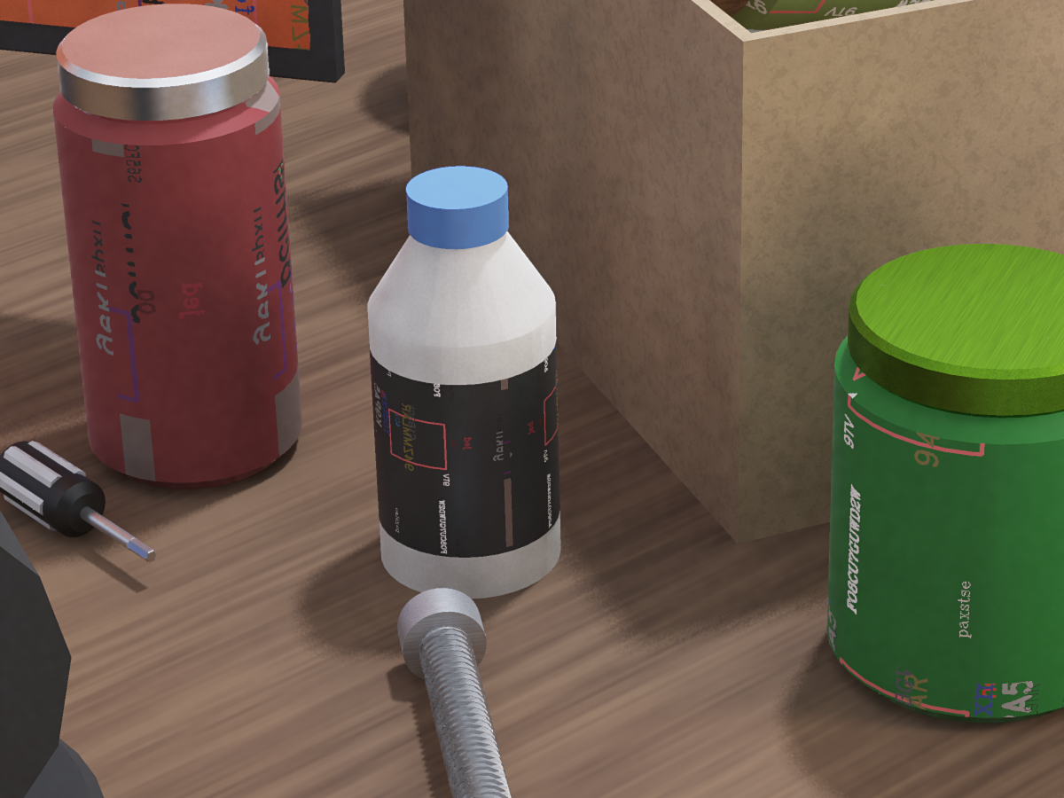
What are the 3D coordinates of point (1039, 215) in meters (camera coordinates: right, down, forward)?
(0.158, -0.057, 0.944)

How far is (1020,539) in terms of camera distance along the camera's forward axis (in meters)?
0.831

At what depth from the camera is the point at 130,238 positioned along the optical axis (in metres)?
0.945

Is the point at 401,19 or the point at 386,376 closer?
the point at 386,376

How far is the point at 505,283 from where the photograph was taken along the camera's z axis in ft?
2.936

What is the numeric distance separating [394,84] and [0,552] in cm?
62.2

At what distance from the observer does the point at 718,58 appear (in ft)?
2.930

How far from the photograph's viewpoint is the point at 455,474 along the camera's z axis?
0.910 m

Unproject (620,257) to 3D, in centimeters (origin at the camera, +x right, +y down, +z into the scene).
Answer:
(2.9, -4.7, 100.2)

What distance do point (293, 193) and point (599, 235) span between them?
0.700 ft

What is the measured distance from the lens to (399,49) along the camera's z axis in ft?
4.333

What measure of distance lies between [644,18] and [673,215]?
0.205ft

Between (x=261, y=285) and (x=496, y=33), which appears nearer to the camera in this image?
(x=261, y=285)

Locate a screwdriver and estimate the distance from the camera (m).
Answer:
(58, 495), 0.958 m

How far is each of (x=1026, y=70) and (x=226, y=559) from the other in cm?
29.0

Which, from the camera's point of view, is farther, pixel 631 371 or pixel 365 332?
pixel 365 332

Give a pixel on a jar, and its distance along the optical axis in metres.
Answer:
[178,244], 0.944 metres

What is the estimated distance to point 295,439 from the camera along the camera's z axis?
100.8 cm

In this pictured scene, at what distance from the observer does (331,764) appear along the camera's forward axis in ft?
2.813
